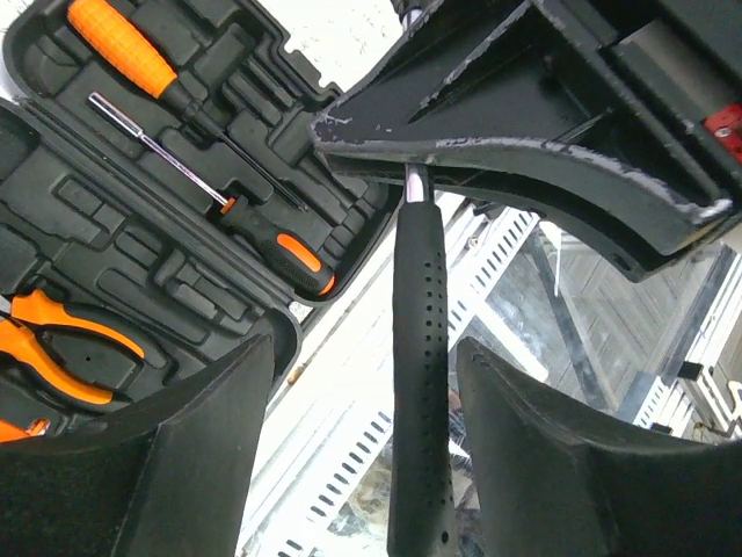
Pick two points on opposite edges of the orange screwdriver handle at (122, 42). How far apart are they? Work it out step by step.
True size ≈ 2.6 cm
Opposite edges: (106, 59), (136, 29)
Size in pixels = √((136 − 106)² + (59 − 29)²) = 42 px
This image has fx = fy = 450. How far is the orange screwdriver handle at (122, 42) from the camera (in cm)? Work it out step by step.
Distance = focal length × true size ÷ size in pixels = 450 × 2.6 ÷ 42 = 27.9 cm
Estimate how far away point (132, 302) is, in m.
0.302
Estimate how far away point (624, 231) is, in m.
0.135
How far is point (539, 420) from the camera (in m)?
0.079
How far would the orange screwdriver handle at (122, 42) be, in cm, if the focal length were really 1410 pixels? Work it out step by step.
Distance = focal length × true size ÷ size in pixels = 1410 × 2.6 ÷ 42 = 87.3 cm
